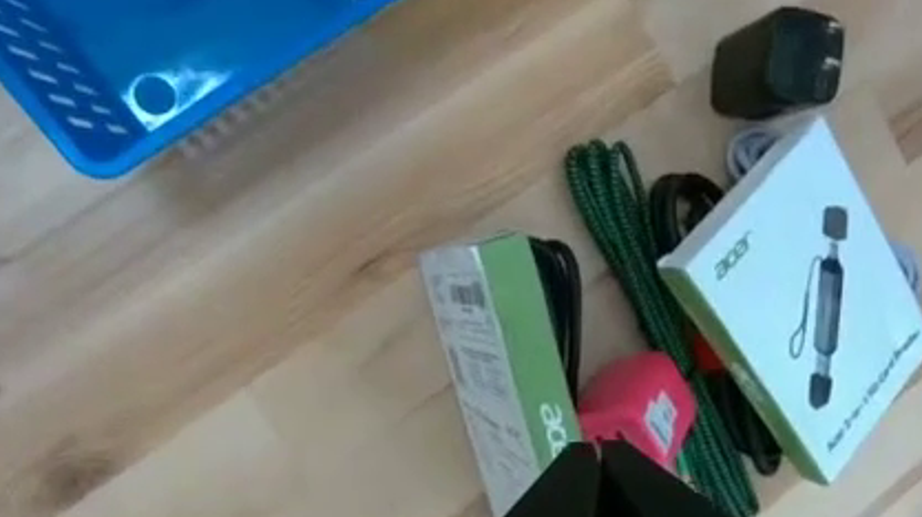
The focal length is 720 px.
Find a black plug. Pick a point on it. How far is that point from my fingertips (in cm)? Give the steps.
Where the fingertips would meet: pixel (607, 474), depth ≈ 11.0 cm
Black plug: pixel (779, 60), depth ≈ 25.7 cm
Forward = object depth − fingertip depth = 25.7 − 11.0 = 14.7 cm
Right of the fingertips ≈ 7.6 cm
Down from the fingertips ≈ -12.3 cm
Straight-line distance = √(forward² + right² + down²) = √(14.7² + 7.6² + (-12.3)²) = 20.6 cm
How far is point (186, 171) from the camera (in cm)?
24.3
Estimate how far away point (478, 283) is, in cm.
19.1
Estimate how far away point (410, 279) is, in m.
0.269
